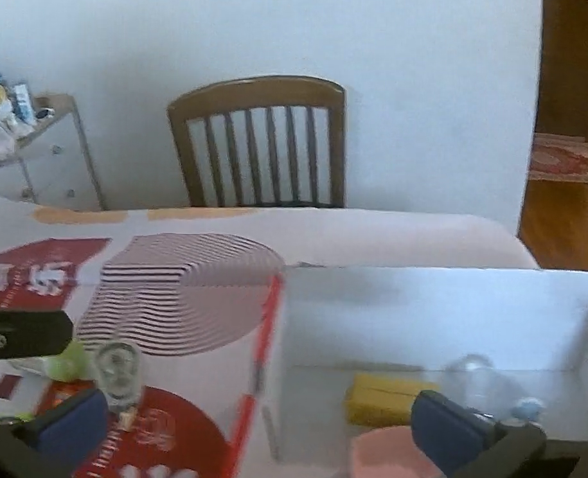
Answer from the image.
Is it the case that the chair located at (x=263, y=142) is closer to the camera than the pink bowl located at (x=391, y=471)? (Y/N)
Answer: N
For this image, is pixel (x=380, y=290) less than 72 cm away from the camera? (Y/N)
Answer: Y
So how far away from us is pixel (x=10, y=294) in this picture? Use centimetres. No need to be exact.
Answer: Seen from the camera, pixel (x=10, y=294) lies at a depth of 54 cm.
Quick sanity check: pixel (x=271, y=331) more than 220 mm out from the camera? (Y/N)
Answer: Y
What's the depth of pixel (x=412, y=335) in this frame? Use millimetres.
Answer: The distance between the lens and pixel (x=412, y=335) is 381 mm.
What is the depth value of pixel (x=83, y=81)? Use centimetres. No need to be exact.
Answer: Pixel (x=83, y=81) is at a depth of 123 cm.
